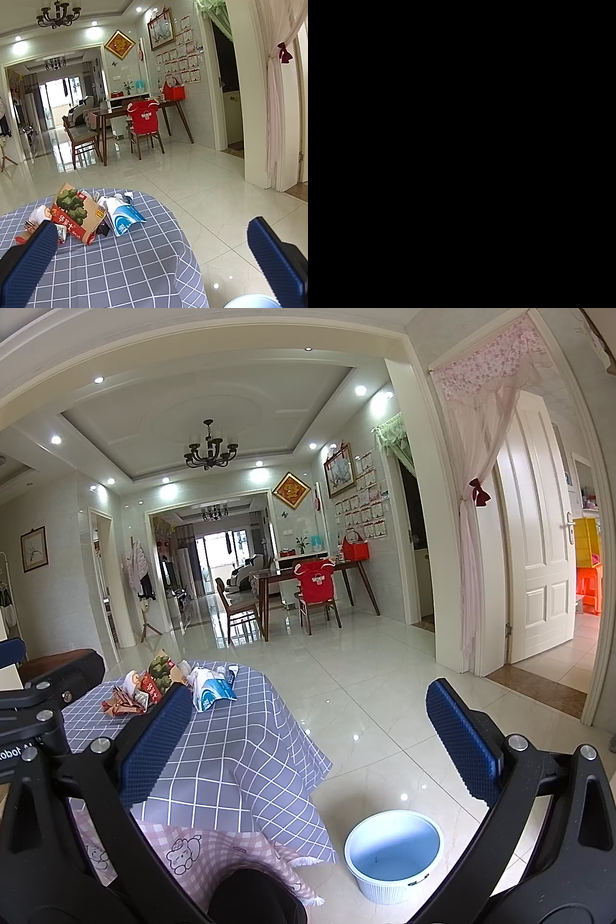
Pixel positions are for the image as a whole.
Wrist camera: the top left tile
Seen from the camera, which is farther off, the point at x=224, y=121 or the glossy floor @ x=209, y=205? That would be the point at x=224, y=121.
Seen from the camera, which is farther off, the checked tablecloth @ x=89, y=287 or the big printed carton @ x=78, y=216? That would be the big printed carton.
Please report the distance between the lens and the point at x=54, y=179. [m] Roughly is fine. Looks like 2.99 m.
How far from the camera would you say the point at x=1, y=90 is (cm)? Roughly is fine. The depth is 374 cm.
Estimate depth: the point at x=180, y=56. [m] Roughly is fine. It's about 3.33 m away.
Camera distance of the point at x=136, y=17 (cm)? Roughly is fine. 423 cm, roughly.
